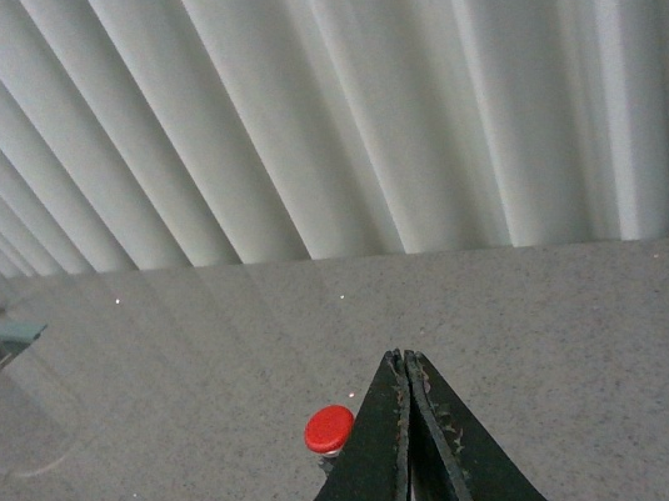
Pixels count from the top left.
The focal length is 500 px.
Distance (the point at (659,436), the point at (164,91)) (cm): 63.1
greater camera distance (the point at (519,249), the red-capped button): point at (519,249)
the point at (640,282) to the point at (316,292) straight line (cm): 35.7
